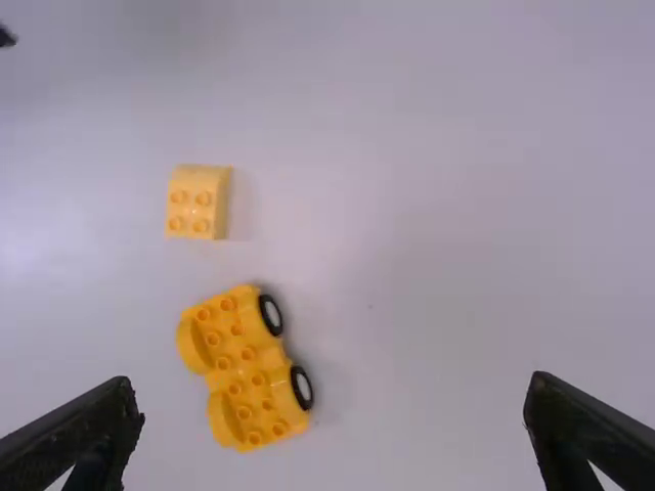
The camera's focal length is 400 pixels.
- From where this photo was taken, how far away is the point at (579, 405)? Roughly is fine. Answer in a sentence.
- The z-distance from the camera to the point at (579, 405) is 7 centimeters.
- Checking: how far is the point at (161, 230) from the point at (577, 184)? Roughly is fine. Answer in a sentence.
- The Euclidean distance from the point at (161, 230) to the point at (577, 184) measures 26 centimeters.
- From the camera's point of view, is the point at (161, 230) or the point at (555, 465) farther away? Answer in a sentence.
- In terms of distance to the camera, between the point at (555, 465) and the point at (161, 230) the larger belongs to the point at (161, 230).
